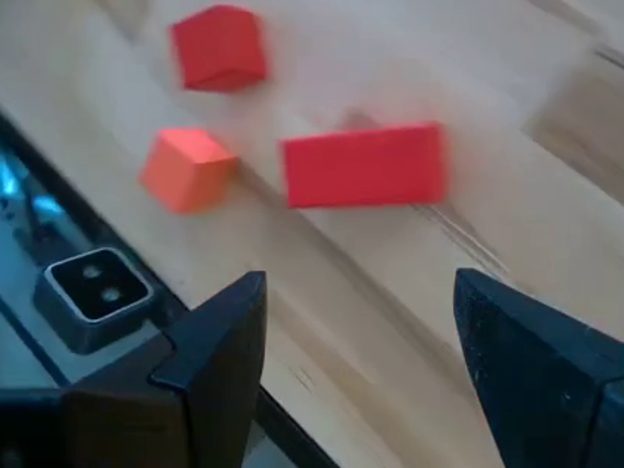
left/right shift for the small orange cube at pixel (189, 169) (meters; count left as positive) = +0.07
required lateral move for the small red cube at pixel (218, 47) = left
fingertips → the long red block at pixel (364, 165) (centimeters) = 8
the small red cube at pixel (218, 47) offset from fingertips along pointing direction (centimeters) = 11
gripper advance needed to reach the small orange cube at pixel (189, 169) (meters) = 0.12
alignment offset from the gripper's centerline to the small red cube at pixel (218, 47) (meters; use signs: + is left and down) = [+0.05, -0.05]
